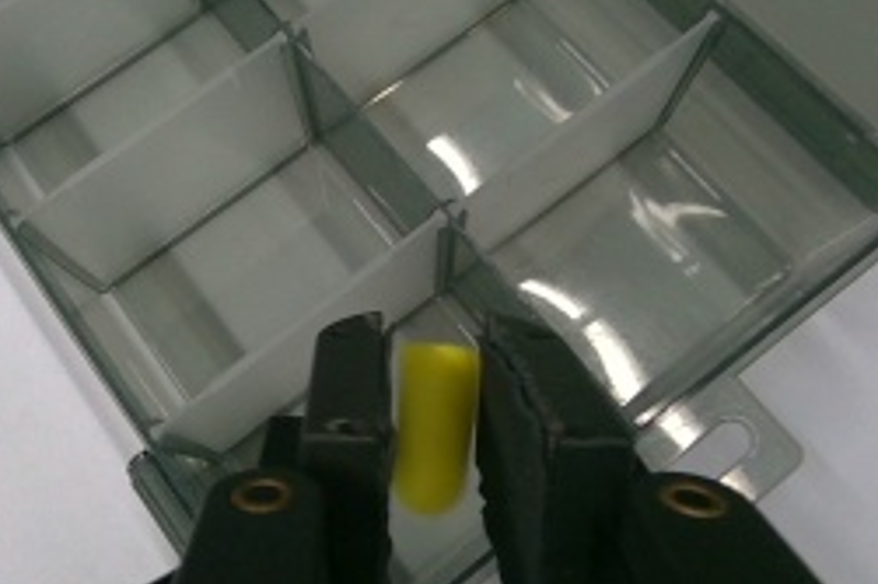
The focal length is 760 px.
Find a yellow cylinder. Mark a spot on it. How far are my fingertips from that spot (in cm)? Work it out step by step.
Where the fingertips would meet: at (415, 362), depth ≈ 11.2 cm
Yellow cylinder: at (442, 365), depth ≈ 8.7 cm
Ahead = object depth - fingertip depth = 8.7 - 11.2 = -2.5 cm
Right of the fingertips ≈ 0.1 cm
Down from the fingertips ≈ -0.1 cm
Straight-line distance = √(ahead² + right² + down²) = √((-2.5)² + 0.1² + (-0.1)²) = 2.5 cm
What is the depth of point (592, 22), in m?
0.184
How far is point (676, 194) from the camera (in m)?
0.172
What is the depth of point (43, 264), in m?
0.145
